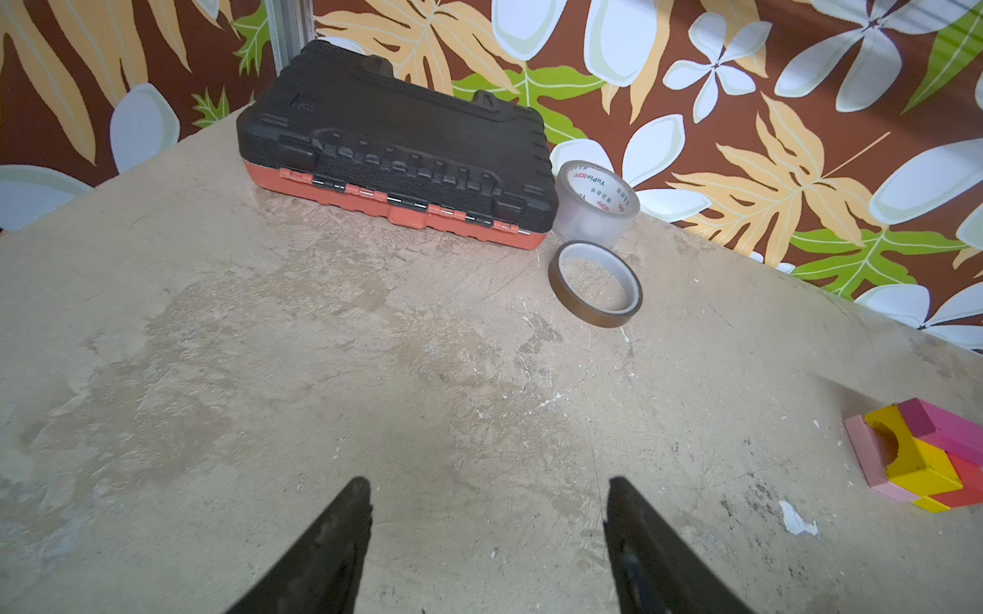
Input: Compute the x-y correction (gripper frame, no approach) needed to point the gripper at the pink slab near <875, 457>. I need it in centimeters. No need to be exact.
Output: 33 centimeters right and 15 centimeters down
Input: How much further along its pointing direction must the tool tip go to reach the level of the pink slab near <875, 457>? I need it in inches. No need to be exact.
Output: 6 inches
